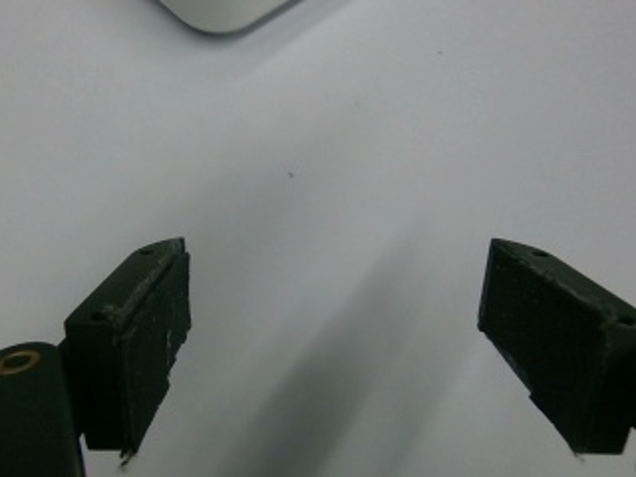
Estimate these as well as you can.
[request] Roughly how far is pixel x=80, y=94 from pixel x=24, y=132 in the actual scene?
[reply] 2.7 centimeters
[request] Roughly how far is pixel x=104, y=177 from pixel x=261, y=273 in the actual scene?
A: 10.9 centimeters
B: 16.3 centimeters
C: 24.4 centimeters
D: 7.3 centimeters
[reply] D
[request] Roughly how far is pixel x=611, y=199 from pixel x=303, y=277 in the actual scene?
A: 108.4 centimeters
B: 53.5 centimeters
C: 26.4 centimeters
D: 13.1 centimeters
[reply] D
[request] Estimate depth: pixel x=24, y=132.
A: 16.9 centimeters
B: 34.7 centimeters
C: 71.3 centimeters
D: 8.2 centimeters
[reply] A
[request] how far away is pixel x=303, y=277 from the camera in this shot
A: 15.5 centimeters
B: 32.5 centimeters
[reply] A
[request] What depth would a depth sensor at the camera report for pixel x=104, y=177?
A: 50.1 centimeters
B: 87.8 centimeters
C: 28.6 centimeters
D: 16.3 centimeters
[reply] D
